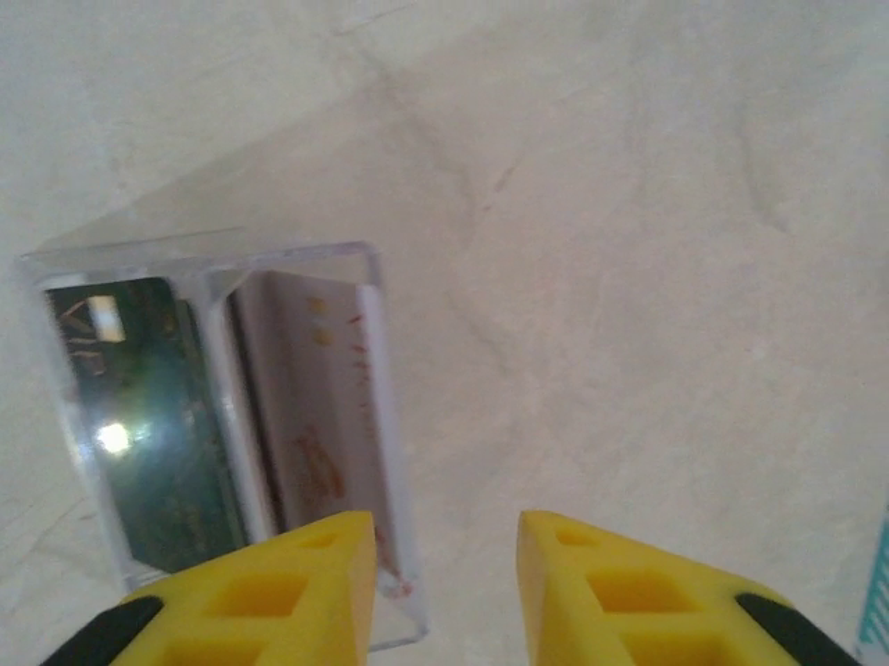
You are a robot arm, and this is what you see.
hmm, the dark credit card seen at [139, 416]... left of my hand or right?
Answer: left
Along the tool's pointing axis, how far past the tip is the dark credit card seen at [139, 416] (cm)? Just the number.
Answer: 3.3
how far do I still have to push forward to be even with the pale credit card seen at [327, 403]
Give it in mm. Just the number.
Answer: 49
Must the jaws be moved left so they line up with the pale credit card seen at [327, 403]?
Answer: Yes.
